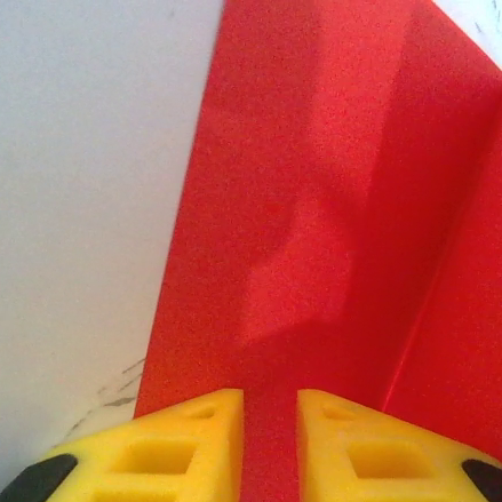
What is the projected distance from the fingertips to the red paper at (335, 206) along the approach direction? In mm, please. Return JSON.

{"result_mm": 12}

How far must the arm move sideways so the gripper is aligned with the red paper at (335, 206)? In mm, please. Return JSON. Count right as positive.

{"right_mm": 12}

